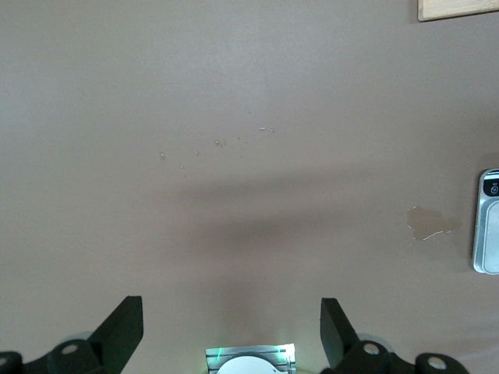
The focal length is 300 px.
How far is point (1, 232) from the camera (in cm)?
59.4
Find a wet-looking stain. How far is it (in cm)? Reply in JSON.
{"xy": [426, 222], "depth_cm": 56.9}
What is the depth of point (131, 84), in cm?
51.5
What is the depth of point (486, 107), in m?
0.512
